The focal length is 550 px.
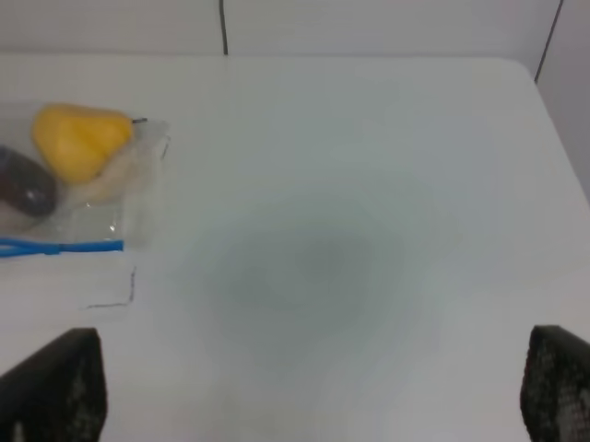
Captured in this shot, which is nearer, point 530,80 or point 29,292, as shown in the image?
point 29,292

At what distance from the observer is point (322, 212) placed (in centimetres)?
53.0

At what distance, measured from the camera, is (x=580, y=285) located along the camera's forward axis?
464 millimetres

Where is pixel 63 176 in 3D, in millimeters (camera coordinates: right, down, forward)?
(-224, -47, 547)

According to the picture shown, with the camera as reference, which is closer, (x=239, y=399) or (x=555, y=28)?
(x=239, y=399)

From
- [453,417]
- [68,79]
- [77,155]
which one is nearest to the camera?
[453,417]

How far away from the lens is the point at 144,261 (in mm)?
497

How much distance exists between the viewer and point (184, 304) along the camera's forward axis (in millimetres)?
465

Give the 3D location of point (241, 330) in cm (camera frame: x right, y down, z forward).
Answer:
(-4.2, 8.5, 44.7)

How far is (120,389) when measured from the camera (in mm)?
417

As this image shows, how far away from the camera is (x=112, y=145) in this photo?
0.55 m

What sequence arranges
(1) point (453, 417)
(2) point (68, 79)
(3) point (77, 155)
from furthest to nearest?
(2) point (68, 79)
(3) point (77, 155)
(1) point (453, 417)

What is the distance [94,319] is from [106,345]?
0.03m

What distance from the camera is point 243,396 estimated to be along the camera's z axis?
40.9 cm

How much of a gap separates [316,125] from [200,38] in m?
0.21

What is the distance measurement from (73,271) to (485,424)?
35.6 cm

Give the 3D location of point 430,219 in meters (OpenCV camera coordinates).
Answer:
(0.128, -0.004, 0.519)

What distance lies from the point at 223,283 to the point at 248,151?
6.82 inches

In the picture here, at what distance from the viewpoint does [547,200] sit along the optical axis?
531 millimetres

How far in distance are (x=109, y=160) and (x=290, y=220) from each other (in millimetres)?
200

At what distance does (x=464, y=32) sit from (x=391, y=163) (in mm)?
229

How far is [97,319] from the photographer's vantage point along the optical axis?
458mm

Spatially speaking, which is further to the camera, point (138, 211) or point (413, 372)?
point (138, 211)
